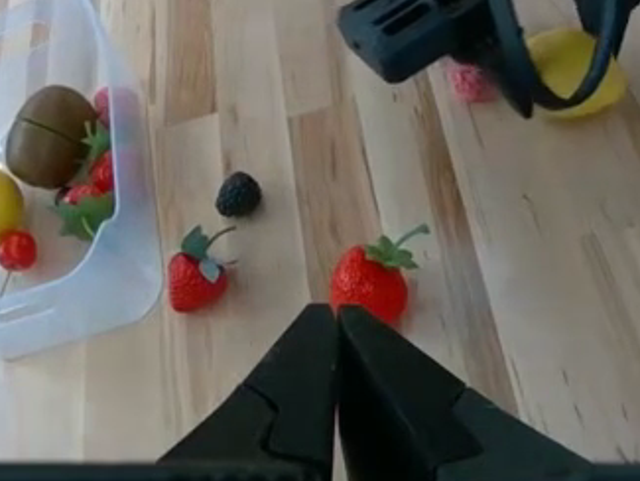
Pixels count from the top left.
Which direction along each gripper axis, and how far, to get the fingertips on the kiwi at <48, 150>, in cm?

15.7 left; 3.3 down; 28.5 forward

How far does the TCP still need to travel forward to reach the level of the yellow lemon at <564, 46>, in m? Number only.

0.250

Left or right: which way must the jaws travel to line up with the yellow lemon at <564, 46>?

right

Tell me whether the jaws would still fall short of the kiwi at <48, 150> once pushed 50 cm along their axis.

no

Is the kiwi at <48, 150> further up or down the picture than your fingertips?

up

